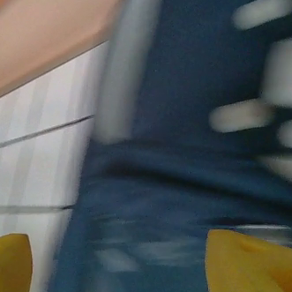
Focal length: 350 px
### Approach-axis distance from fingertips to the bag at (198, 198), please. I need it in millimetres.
79 mm

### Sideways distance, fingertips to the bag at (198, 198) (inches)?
right 1.8 in

